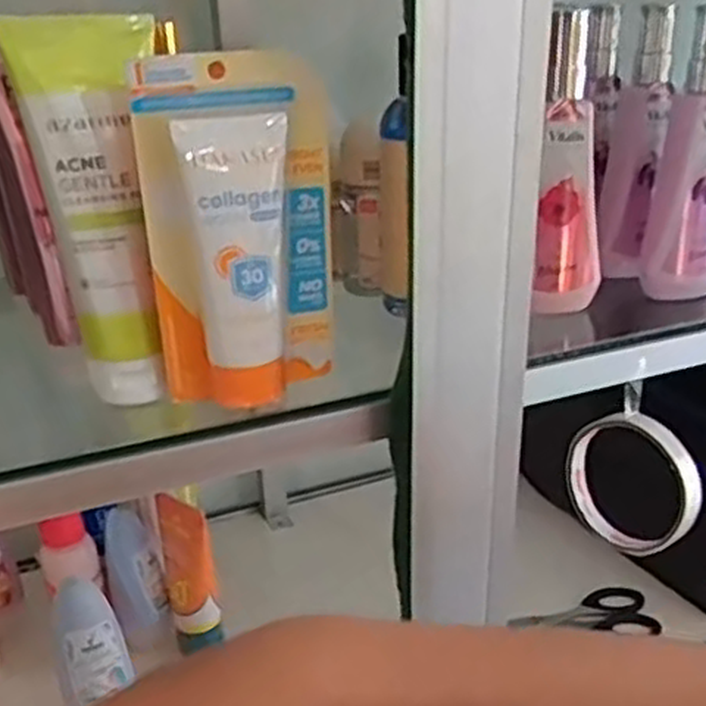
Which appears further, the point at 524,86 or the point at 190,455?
the point at 190,455

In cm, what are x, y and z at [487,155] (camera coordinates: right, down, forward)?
(5.5, -7.9, 35.8)

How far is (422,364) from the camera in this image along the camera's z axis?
0.383m

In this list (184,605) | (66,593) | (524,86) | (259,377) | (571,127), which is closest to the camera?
(524,86)

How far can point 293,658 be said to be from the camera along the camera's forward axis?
30.0cm

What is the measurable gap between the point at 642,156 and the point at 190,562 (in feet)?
1.262

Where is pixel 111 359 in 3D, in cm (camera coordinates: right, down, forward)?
(-11.0, 0.4, 40.2)

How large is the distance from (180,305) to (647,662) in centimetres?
24.9

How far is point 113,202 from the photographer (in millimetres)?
378

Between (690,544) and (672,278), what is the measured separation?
246mm

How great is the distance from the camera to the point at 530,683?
317 millimetres

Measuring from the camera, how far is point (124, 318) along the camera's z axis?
15.70 inches

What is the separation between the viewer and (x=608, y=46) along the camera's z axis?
0.557 m

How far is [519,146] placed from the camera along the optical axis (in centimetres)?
36.4

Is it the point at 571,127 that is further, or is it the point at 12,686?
the point at 12,686

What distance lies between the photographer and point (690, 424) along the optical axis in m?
0.677

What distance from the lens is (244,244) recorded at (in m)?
0.364

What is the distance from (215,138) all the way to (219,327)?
0.077 m

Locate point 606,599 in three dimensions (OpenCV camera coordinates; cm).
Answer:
(19.6, 19.0, 64.5)

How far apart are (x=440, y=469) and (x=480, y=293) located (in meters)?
0.085

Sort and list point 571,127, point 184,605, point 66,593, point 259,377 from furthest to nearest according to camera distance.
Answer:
1. point 184,605
2. point 66,593
3. point 571,127
4. point 259,377

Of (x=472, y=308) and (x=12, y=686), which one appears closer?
(x=472, y=308)

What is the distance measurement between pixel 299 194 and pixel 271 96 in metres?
0.043
